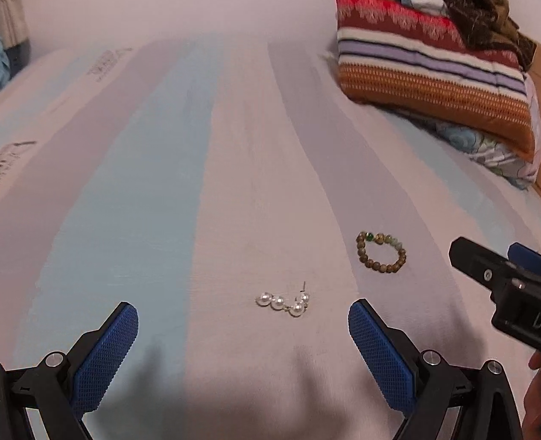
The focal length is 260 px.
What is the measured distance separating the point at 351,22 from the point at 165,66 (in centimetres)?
54.1

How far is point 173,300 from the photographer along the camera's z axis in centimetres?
18.8

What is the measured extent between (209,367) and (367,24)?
0.83 meters

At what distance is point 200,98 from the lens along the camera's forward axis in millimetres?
477

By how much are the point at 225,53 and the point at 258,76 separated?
212 mm

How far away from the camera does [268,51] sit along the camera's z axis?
2.535ft

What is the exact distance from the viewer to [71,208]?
0.23m

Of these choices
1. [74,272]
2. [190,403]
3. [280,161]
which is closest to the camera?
[190,403]

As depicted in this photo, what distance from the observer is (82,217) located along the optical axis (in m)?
0.23

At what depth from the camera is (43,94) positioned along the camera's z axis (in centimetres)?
45.9

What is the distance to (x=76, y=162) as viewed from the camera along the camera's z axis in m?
0.29

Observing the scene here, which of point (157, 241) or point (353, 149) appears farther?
point (353, 149)

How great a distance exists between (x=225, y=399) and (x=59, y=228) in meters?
0.23

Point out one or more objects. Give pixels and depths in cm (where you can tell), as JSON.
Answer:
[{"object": "brown bead bracelet", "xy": [382, 251]}, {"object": "striped pillow", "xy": [432, 77], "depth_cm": 53.1}]

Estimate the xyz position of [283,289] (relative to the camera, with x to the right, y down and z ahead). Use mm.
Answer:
(11, 58, 214)

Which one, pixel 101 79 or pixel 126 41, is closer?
pixel 101 79

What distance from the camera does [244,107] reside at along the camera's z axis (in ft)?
1.56

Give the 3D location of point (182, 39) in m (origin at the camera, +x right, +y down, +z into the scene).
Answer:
(-0.307, -0.684, 0.772)
